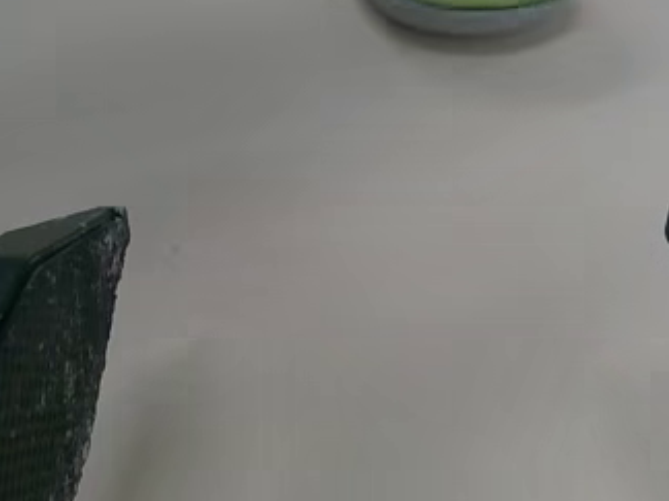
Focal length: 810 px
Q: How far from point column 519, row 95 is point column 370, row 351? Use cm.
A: 8.1
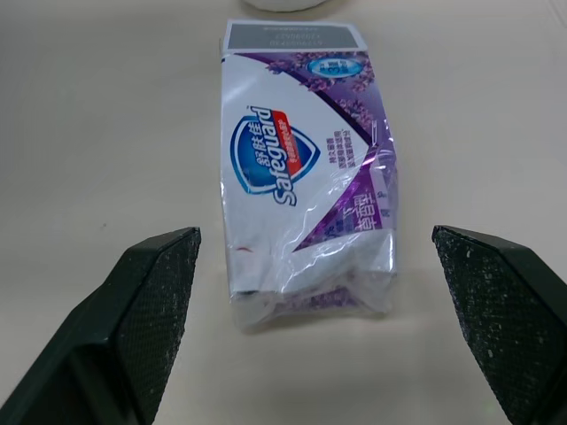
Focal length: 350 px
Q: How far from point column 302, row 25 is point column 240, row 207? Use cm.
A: 10.0
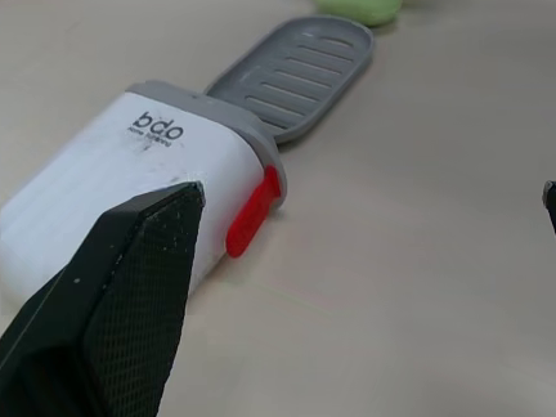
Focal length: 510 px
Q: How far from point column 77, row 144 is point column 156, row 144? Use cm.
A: 2.8
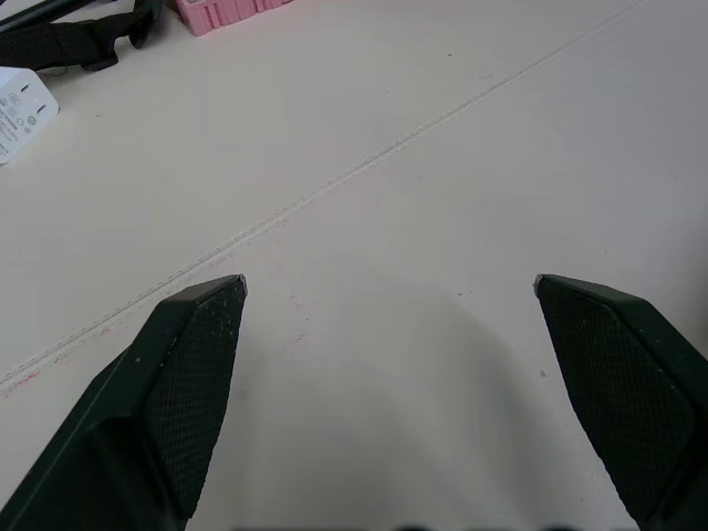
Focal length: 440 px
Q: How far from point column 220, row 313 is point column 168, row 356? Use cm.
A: 2.1
